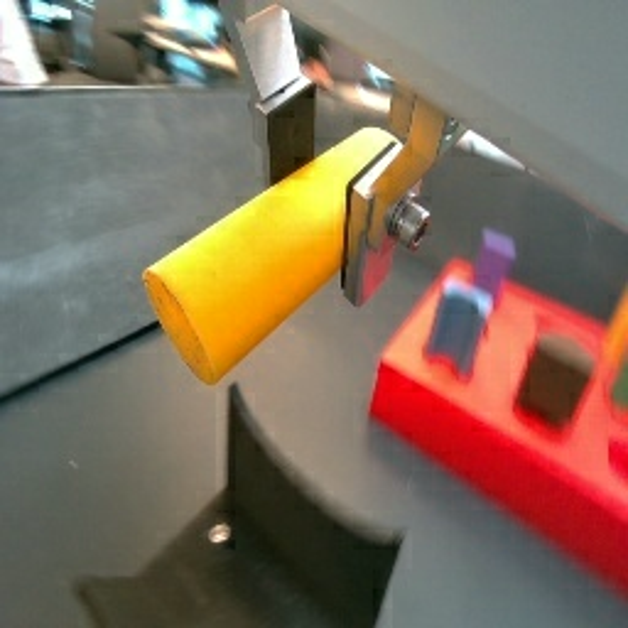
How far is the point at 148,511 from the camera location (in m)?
0.257

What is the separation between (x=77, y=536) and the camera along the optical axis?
23.9cm

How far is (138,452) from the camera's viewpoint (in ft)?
0.945

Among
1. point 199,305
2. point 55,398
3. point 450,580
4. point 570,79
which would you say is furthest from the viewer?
point 55,398

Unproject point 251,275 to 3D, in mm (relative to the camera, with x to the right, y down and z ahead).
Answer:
(-15, -8, 107)

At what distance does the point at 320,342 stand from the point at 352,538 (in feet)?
0.752

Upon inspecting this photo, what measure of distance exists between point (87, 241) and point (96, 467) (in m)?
0.173

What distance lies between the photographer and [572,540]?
275 millimetres

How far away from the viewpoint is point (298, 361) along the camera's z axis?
0.391 m

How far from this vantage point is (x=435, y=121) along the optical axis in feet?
0.316

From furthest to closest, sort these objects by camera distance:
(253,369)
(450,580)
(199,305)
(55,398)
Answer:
1. (253,369)
2. (55,398)
3. (450,580)
4. (199,305)

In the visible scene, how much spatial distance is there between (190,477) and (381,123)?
1.618ft

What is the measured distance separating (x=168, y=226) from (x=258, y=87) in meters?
0.334

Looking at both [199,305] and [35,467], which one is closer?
[199,305]

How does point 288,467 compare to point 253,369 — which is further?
point 253,369

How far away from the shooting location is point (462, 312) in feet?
1.047

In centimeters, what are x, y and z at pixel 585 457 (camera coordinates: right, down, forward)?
(20.4, 7.9, 27.8)

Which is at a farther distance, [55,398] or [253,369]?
[253,369]

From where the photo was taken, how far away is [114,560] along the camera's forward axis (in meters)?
0.232

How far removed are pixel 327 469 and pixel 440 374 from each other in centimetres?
11.3

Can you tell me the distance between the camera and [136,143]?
42.7 cm

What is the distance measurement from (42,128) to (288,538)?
0.364 metres

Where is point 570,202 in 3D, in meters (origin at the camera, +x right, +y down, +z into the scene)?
(0.331, -0.105, 0.477)
